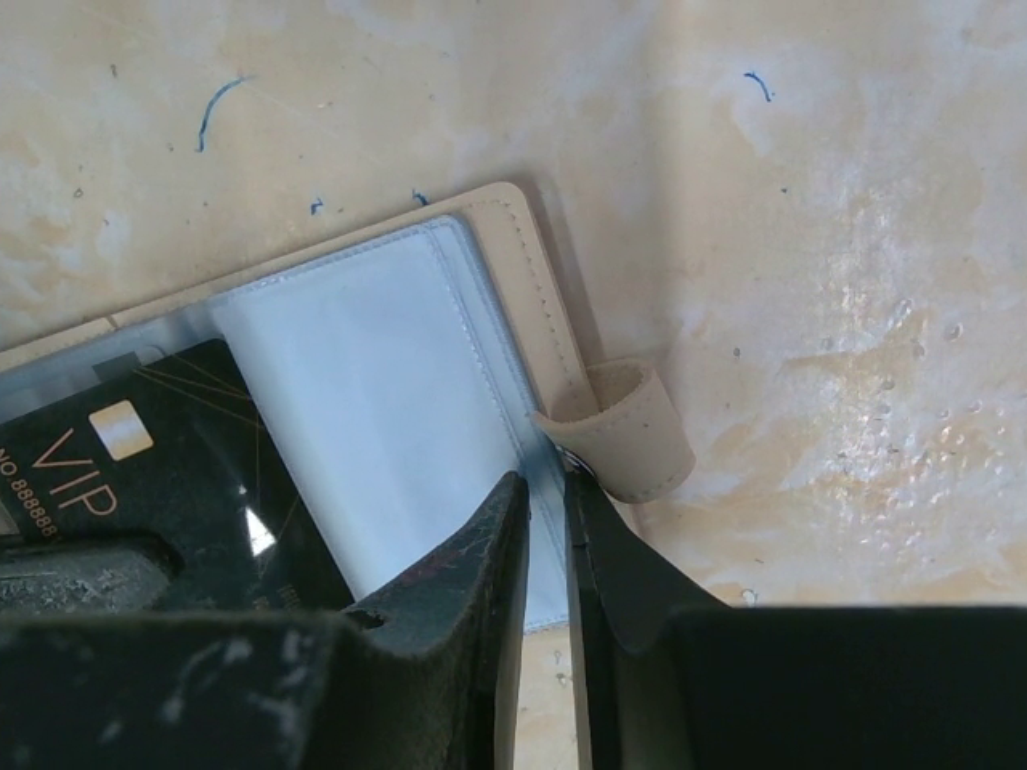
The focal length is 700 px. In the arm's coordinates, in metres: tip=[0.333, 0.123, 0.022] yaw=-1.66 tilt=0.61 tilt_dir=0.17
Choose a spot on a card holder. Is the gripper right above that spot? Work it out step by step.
Card holder: pixel (528, 281)
Where the gripper would land: (554, 472)
Offset right in the picture ≈ -0.004 m
Offset up in the picture ≈ 0.043 m
Picture right, in the arm's axes = (cos(yaw), sin(yaw)) = (cos(-1.66), sin(-1.66)) = (-0.089, -0.996)
Picture up, in the arm's axes = (-sin(yaw), cos(yaw)) = (0.996, -0.089)
Move = offset right · picture right + offset up · picture up = -0.004 · (-0.089, -0.996) + 0.043 · (0.996, -0.089) = (0.043, 0.000) m
Goal = tip + move = (0.333, 0.123) + (0.043, 0.000) = (0.376, 0.123) m
Distance to move = √(0.043² + 0.000²) = 0.043 m
Lined up (within 0.02 m)? 0.043 ≥ 0.02, so no
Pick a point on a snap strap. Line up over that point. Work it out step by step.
Snap strap: pixel (629, 437)
Where the gripper would land: (554, 472)
Offset right in the picture ≈ 0.018 m
Offset up in the picture ≈ 0.015 m
Picture right, in the arm's axes = (cos(yaw), sin(yaw)) = (cos(-1.66), sin(-1.66)) = (-0.089, -0.996)
Picture up, in the arm's axes = (-sin(yaw), cos(yaw)) = (0.996, -0.089)
Move = offset right · picture right + offset up · picture up = 0.018 · (-0.089, -0.996) + 0.015 · (0.996, -0.089) = (0.013, -0.019) m
Goal = tip + move = (0.333, 0.123) + (0.013, -0.019) = (0.346, 0.104) m
Distance to move = √(0.013² + (-0.019)²) = 0.023 m
Lined up before the move (within 0.02 m)? 0.023 ≥ 0.02, so no
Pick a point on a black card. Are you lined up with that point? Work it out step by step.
Black card: pixel (145, 466)
Where the gripper would land: (554, 472)
Offset right in the picture ≈ -0.086 m
Offset up in the picture ≈ 0.003 m
Picture right, in the arm's axes = (cos(yaw), sin(yaw)) = (cos(-1.66), sin(-1.66)) = (-0.089, -0.996)
Picture up, in the arm's axes = (-sin(yaw), cos(yaw)) = (0.996, -0.089)
Move = offset right · picture right + offset up · picture up = -0.086 · (-0.089, -0.996) + 0.003 · (0.996, -0.089) = (0.011, 0.085) m
Goal = tip + move = (0.333, 0.123) + (0.011, 0.085) = (0.344, 0.208) m
Distance to move = √(0.011² + 0.085²) = 0.086 m
Lined up (within 0.02 m)? 0.086 ≥ 0.02, so no
